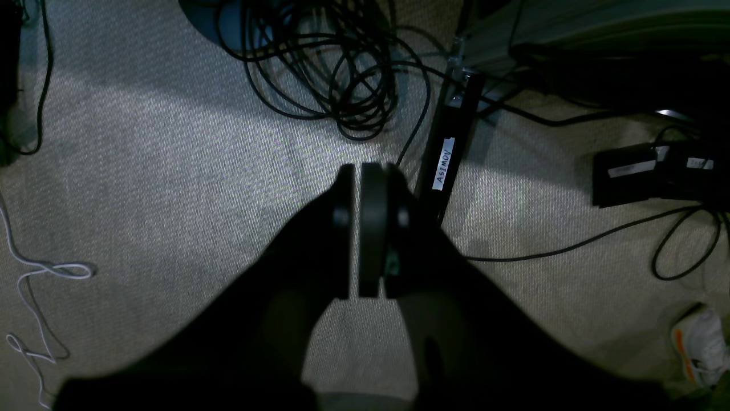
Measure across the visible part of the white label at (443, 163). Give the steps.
Real span ≈ 11.3 cm
Opposite edges: (437, 190), (450, 138)
Apparent span = √((450 - 437)² + (190 - 138)²) = 54 px
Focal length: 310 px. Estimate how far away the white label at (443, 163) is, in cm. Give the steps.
Depth = focal length × real span / apparent span = 310 × 11.3 / 54 = 64.9 cm
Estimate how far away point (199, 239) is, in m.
0.795
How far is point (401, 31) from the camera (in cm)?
64.2
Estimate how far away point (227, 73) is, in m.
0.676
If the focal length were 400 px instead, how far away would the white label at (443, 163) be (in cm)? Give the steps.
Depth = focal length × real span / apparent span = 400 × 11.3 / 54 = 83.7 cm
